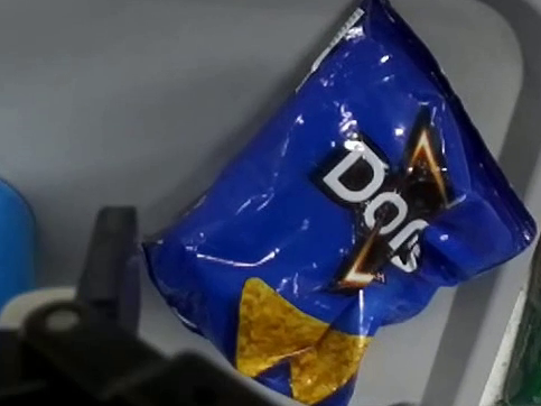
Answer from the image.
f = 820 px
[request] Any idea how wide the chip bag at <358, 210> is?
[reply] 0.127m
